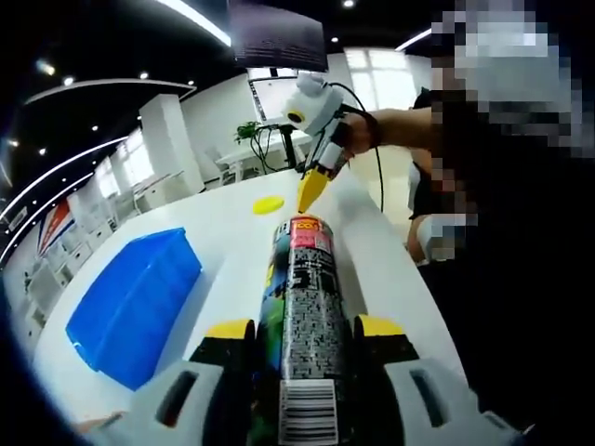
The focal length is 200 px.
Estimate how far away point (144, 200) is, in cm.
211.4
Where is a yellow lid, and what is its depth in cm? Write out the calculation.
Pixel: (267, 204)
Opposite edges: (253, 209), (282, 200)
Size in the image = sqrt((282 - 253)**2 + (209 - 200)**2) = 30 px
Real size ~ 6.8 cm
Distance = focal length * real size / size in the image = 200 * 6.8 / 30 = 45.3 cm
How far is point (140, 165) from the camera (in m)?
3.365
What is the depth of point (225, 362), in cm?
6.1
